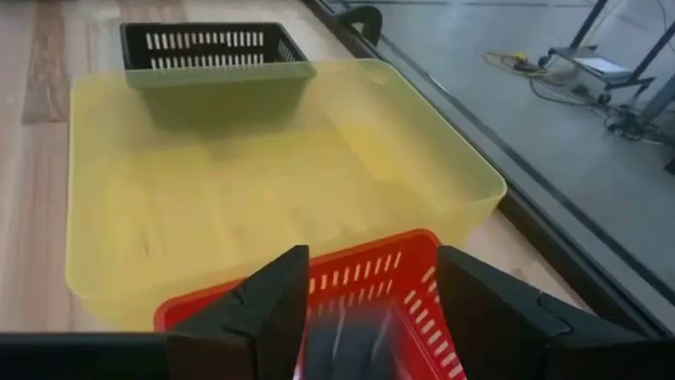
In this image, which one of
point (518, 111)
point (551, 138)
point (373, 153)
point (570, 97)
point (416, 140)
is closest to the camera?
point (416, 140)

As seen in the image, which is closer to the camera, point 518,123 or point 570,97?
point 518,123

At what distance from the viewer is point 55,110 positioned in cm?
32.4

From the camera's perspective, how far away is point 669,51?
7.543 feet

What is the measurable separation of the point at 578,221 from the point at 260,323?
1.906 meters

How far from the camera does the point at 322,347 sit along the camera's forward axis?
192 millimetres

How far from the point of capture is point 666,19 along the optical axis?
227.6 centimetres

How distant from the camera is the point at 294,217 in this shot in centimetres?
28.5

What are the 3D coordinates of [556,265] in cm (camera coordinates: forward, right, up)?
(28.7, 17.2, -5.9)

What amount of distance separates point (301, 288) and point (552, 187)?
198.9 cm

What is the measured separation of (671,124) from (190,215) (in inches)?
115.33

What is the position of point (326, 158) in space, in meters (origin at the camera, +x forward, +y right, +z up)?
(0.340, -0.010, 0.029)

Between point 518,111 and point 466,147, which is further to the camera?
point 518,111

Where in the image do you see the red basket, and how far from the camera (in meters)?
(406, 286), 0.214 meters

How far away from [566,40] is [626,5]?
45.9cm

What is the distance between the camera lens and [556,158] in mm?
1968

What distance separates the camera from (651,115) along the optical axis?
2300 mm

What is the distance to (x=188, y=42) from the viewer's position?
372 millimetres
